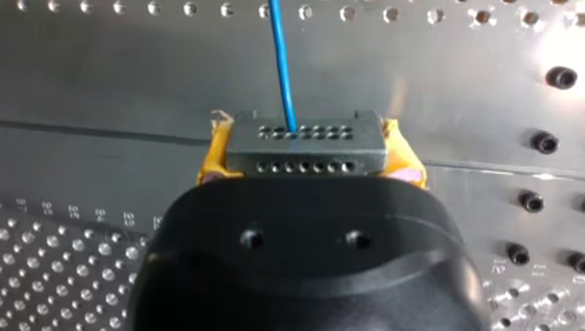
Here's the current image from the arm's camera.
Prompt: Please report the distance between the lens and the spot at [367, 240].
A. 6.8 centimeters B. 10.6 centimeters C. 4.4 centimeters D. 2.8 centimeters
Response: A

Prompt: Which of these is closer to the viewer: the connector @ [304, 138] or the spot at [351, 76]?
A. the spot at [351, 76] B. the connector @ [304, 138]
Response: B

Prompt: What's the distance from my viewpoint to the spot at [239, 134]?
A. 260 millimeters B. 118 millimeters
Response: B

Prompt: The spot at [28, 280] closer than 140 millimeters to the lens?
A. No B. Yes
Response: A

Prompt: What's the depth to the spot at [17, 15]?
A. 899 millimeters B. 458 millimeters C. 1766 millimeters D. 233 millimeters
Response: D

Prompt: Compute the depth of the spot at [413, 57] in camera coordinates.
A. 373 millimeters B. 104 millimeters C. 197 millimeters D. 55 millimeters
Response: C

